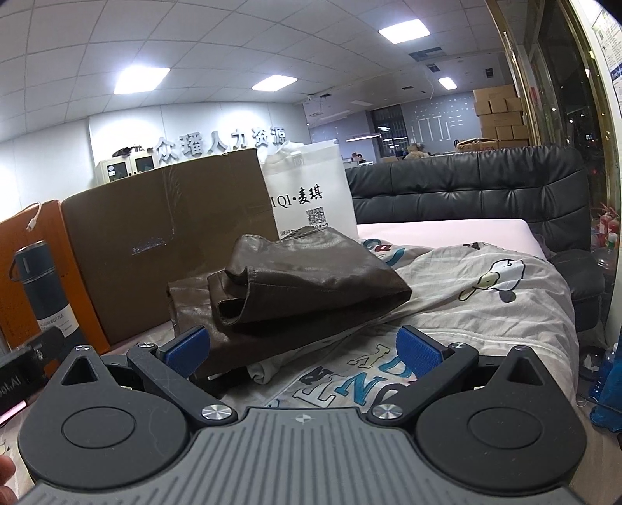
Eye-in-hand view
> Please give distance of the printed sheet at column 486, row 307 from the cardboard box at column 167, row 233.
500 mm.
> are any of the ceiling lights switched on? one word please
yes
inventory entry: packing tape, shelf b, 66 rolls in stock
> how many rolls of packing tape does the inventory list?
the inventory lists 66 rolls of packing tape.
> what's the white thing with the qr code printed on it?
it's a white shopping bag with black lettering.
> how far between the spot at pixel column 383, row 27 and the folded brown jacket at column 307, row 278
3682 mm.
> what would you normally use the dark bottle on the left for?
holding drinks
